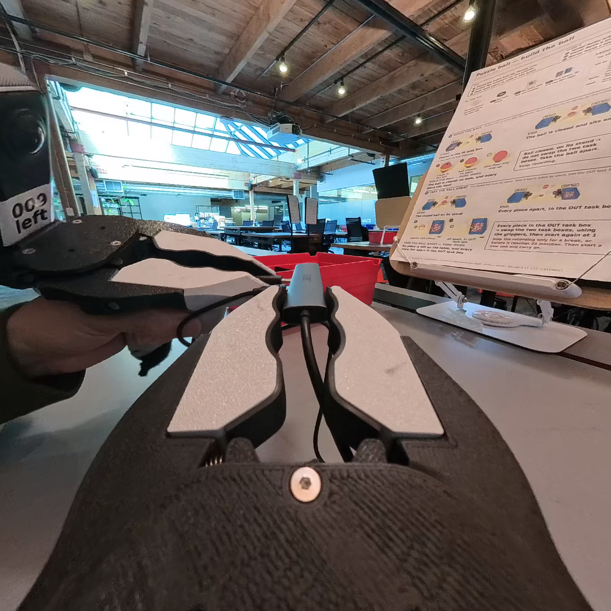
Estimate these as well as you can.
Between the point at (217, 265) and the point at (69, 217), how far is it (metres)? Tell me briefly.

5.149 meters

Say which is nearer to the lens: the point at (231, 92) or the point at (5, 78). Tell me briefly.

Going with the point at (5, 78).

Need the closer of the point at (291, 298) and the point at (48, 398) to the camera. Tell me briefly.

The point at (291, 298) is closer to the camera.

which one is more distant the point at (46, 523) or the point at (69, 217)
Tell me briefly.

The point at (69, 217) is more distant.

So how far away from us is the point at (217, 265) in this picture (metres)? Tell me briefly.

Roughly 0.184 meters from the viewpoint.

